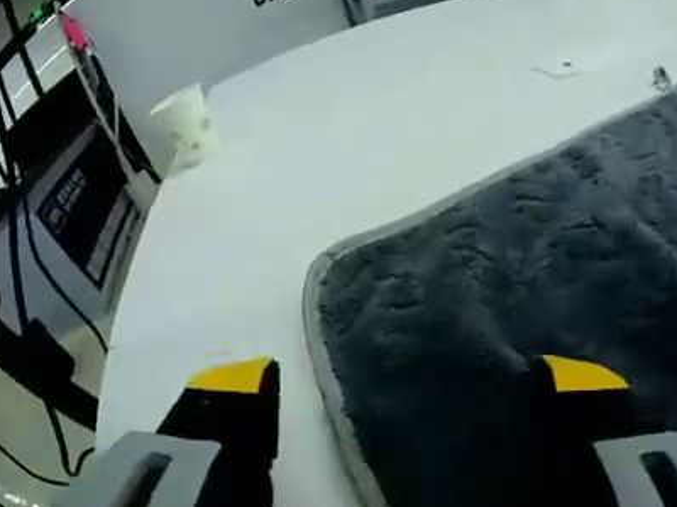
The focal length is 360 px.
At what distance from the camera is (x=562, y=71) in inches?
10.84

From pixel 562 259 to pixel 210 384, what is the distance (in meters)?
0.15

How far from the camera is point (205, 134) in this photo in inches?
15.62

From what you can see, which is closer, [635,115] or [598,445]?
[598,445]

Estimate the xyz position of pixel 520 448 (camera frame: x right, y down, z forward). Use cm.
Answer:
(6.1, 7.4, 10.3)

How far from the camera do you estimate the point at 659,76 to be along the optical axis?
20.7 cm

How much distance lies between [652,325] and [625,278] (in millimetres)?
28

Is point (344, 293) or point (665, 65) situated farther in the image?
point (665, 65)

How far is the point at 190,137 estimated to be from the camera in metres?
0.39

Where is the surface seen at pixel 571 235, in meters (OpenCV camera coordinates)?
(0.114, -0.006, 0.151)

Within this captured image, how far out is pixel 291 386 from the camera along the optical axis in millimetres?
163

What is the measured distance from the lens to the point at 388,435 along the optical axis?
0.422 ft

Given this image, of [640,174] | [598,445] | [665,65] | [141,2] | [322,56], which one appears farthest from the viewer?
[141,2]

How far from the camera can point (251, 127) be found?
43.0cm

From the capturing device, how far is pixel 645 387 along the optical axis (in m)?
0.09

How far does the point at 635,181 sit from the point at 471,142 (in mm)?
126

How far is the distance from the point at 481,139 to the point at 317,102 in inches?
9.46

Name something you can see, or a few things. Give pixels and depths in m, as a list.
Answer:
- paper cup [183,122]: 0.374 m
- white desk [395,105]: 0.331 m
- grey towel [649,257]: 0.122 m
